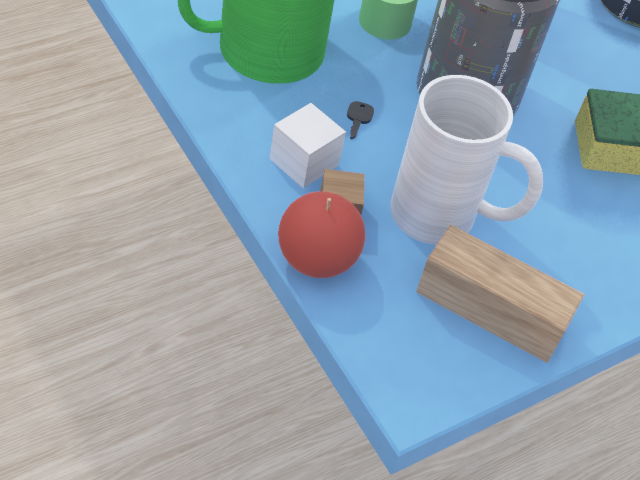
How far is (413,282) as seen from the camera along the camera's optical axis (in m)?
0.780

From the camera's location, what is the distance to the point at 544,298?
73.3cm

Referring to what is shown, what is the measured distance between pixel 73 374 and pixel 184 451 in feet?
0.693

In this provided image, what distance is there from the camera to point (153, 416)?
1619mm

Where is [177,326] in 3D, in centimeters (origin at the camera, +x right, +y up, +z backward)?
(-22.6, -13.7, -172.3)

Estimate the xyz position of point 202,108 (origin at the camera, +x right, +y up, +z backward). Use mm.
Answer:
(-93, 104, -860)

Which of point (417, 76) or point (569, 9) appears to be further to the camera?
point (569, 9)

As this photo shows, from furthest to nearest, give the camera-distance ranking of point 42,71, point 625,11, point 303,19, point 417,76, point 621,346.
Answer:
1. point 42,71
2. point 625,11
3. point 417,76
4. point 303,19
5. point 621,346

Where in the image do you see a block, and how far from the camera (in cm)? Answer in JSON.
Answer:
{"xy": [499, 293], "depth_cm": 73.0}

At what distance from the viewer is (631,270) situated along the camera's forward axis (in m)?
0.813

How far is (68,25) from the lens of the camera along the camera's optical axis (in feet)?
6.952

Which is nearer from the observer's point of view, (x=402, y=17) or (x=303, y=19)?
(x=303, y=19)

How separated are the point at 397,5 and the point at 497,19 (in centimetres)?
14.0

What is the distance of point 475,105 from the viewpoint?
77.3 centimetres

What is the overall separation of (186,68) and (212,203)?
3.310 ft

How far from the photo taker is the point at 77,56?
6.788ft

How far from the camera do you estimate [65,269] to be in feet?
5.781

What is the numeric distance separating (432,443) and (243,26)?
1.174ft

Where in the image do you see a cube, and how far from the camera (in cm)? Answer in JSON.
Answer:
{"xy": [306, 145], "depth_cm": 79.7}
